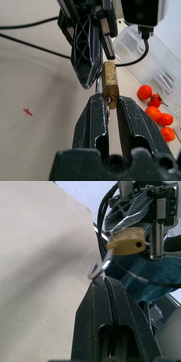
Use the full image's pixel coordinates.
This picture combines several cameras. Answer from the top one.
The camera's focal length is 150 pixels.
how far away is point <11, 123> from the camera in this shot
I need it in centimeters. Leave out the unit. 20.1
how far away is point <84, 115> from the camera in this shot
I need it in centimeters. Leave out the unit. 7.4
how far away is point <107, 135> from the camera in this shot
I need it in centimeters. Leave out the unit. 6.3
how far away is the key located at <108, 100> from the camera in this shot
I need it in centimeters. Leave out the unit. 9.4
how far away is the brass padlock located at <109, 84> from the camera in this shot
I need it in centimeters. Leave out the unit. 8.9
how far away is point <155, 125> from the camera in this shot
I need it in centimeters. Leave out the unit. 6.6
